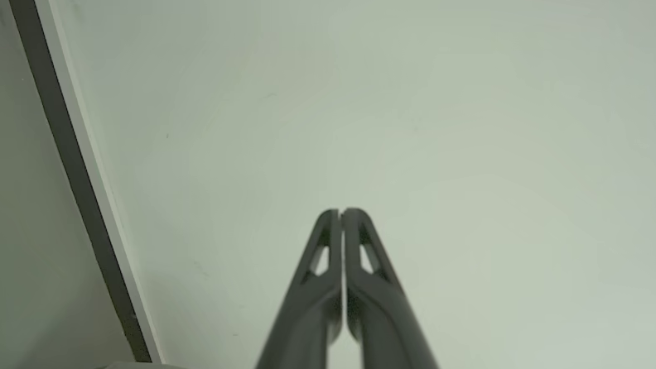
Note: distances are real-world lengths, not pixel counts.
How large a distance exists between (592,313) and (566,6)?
2.032ft

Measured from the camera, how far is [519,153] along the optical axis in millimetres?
662

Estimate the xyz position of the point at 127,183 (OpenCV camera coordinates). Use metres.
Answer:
(-0.358, -0.002, 0.725)

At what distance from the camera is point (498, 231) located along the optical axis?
734 millimetres

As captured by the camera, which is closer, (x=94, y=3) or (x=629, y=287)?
(x=94, y=3)

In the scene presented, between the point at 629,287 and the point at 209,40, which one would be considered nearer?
the point at 209,40

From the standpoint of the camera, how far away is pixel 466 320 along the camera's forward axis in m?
0.840

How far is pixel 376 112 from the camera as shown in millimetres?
641

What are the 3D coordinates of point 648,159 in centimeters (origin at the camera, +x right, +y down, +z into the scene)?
(53.6, -4.2, 65.3)

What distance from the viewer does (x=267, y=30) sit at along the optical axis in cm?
58.9

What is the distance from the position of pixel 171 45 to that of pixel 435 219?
0.524 m

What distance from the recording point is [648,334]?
83.6 centimetres

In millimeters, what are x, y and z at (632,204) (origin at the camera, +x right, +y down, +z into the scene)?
(540, 36, 694)

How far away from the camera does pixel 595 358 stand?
879 millimetres

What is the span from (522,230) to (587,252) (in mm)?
143

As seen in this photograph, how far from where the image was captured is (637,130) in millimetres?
631

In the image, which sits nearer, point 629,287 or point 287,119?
point 287,119

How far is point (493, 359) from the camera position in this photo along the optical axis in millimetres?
893

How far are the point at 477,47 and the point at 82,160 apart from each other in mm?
673

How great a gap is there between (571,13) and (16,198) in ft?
2.832

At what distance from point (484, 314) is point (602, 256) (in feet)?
0.830
